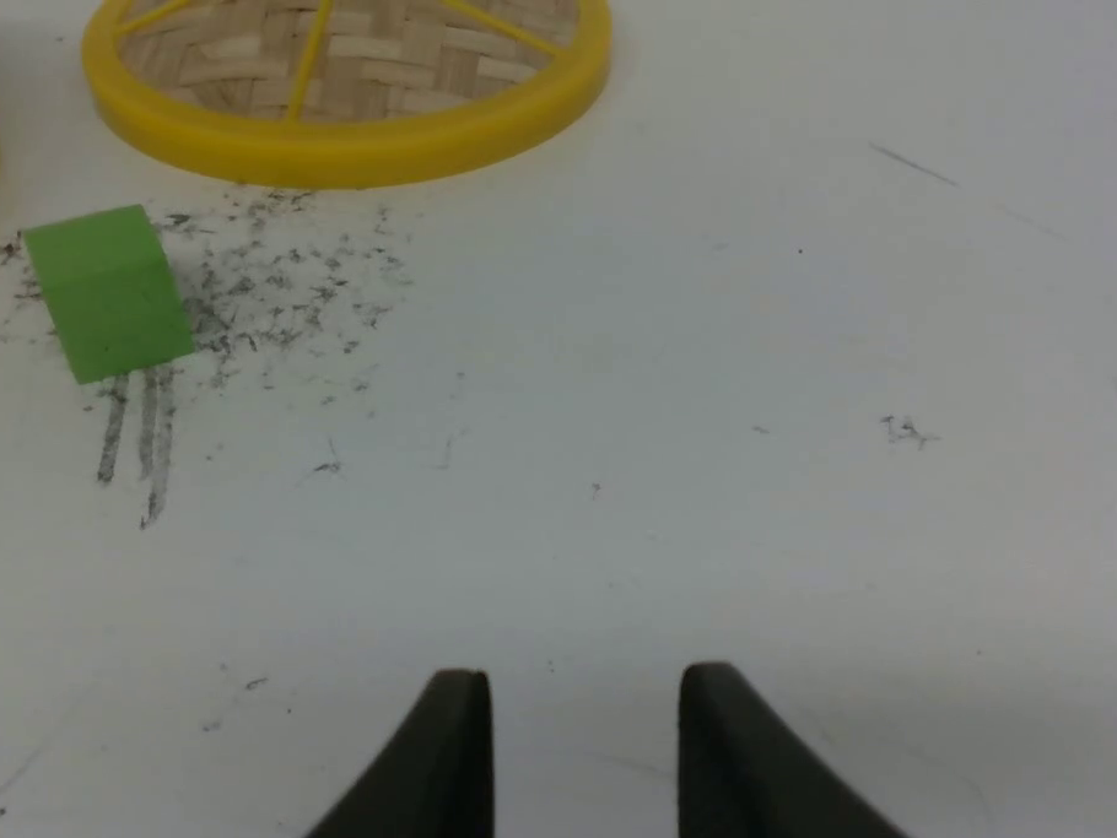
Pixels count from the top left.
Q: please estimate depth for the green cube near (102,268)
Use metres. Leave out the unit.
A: 0.309
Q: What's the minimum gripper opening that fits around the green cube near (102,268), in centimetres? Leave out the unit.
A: 3.4
